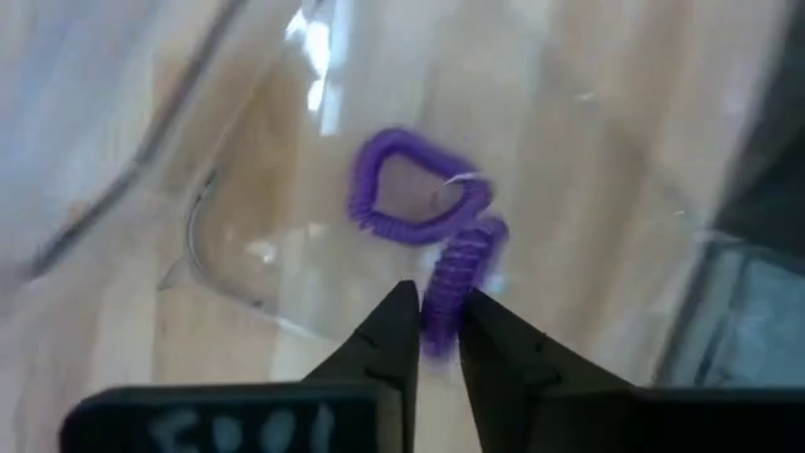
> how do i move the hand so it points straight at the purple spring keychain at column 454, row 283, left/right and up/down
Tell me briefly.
That's 2 millimeters right and 10 millimeters up.
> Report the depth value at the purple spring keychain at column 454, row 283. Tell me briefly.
Looks like 98 millimeters.
